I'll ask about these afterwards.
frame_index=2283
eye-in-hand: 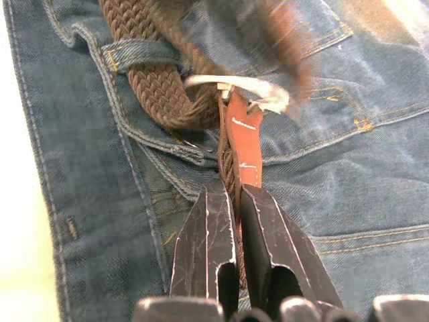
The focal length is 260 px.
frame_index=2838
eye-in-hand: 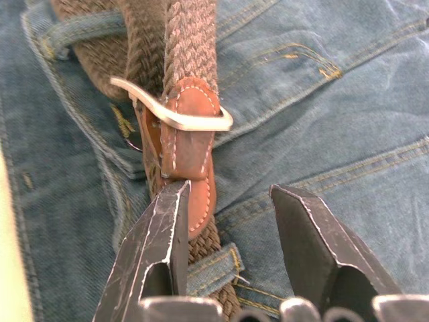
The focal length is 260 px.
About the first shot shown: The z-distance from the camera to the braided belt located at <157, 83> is 14.0 centimetres.
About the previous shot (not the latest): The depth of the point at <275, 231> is 6.8 centimetres.
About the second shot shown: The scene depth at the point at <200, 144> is 10.8 centimetres.
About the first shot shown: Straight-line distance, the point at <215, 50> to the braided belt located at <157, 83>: 6.7 centimetres.
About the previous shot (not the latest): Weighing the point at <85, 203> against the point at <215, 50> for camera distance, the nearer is the point at <85, 203>.
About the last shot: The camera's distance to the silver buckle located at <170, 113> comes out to 9.5 centimetres.
